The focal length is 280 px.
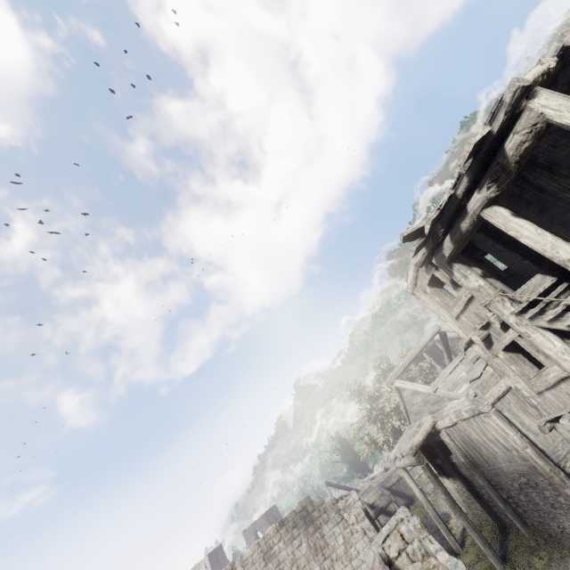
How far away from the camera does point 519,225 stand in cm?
629

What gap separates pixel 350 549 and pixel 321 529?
1.83 metres

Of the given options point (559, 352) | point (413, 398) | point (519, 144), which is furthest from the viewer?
point (413, 398)

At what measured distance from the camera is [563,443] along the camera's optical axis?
1073cm

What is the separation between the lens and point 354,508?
1698cm

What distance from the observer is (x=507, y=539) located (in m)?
13.8

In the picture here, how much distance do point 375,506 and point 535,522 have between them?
64.7 feet

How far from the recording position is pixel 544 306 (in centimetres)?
759

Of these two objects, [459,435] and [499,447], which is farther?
[459,435]

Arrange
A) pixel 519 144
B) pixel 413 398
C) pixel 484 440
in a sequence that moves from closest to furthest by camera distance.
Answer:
1. pixel 519 144
2. pixel 484 440
3. pixel 413 398

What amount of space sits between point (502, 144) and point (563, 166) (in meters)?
2.51

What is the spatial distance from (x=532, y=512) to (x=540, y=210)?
13140mm

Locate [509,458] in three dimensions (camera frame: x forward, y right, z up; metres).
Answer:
(11.68, 9.22, -7.10)

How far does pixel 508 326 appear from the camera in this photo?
8047 mm

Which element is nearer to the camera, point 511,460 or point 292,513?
point 511,460

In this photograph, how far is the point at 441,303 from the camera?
9.79m

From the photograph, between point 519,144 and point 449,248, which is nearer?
point 519,144

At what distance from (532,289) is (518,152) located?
4.17m

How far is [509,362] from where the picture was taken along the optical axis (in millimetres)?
8453

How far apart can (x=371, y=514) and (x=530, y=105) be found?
32.4m

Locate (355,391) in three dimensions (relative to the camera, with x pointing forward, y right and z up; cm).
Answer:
(3014, 749, -1126)

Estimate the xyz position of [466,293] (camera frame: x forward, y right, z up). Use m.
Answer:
(8.66, 5.50, -0.26)

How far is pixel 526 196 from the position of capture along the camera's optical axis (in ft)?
25.6
